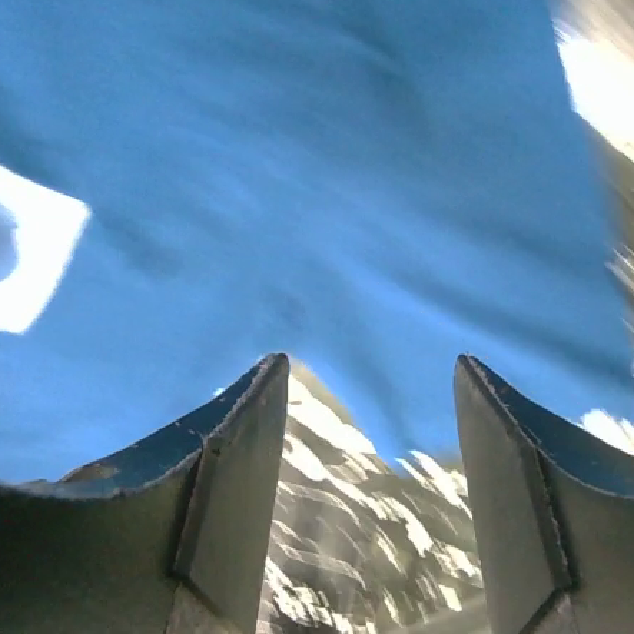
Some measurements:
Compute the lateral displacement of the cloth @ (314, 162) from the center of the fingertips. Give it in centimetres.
2.4 cm to the left or so.
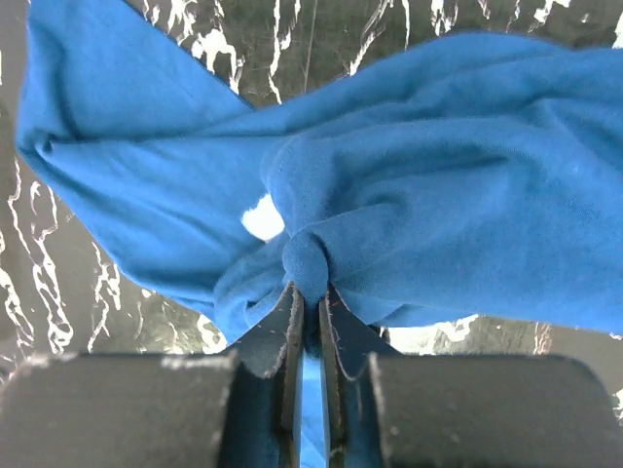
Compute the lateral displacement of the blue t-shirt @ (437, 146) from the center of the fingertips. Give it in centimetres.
5.9 cm to the right or so.
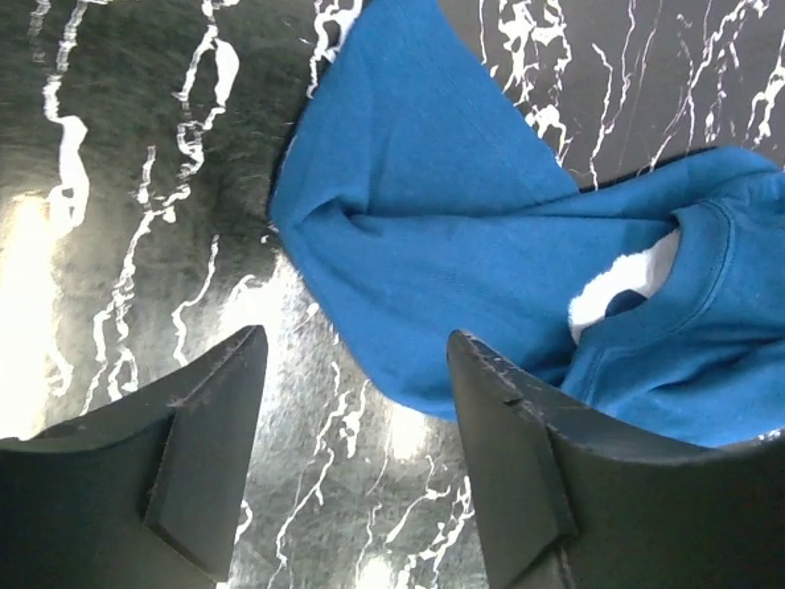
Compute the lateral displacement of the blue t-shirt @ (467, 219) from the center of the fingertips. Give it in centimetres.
5.4 cm to the right or so.
